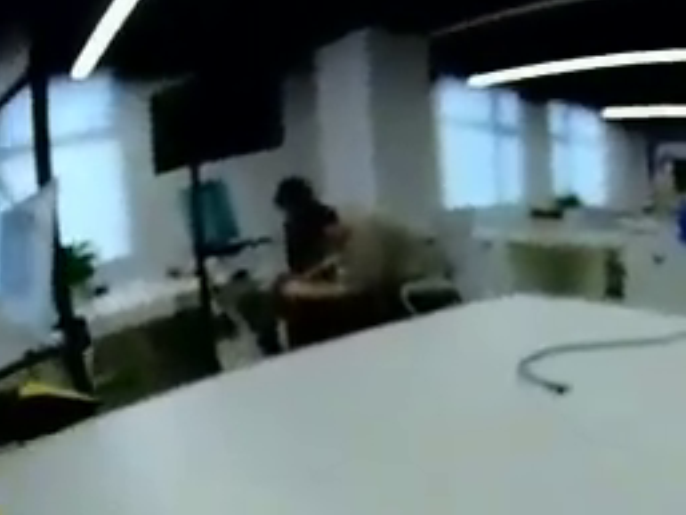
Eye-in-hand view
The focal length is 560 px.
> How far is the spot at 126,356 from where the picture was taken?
Approximately 242 centimetres.
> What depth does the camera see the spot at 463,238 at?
That's 269 centimetres.
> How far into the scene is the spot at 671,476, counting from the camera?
Close to 39 centimetres.
